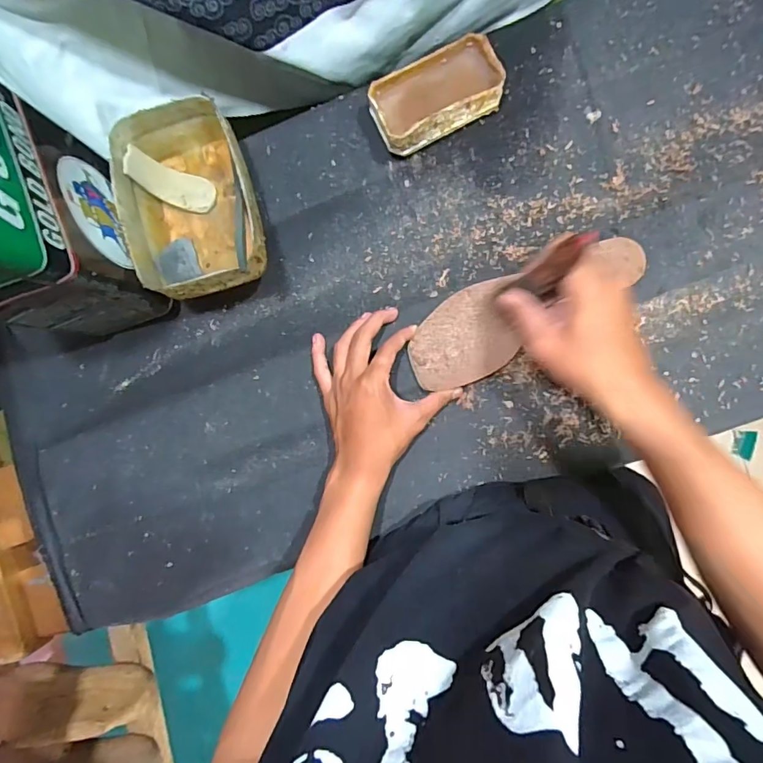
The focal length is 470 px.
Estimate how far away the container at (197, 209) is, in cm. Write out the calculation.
Edge pixels: (157, 106), (213, 294)
True span ≈ 20.0 cm
Span in pixels = √((213 − 157)² + (294 − 106)²) = 196 px
Distance from the camera = focal length × true span ÷ span in pixels = 470 × 20.0 ÷ 196 = 48.0 cm
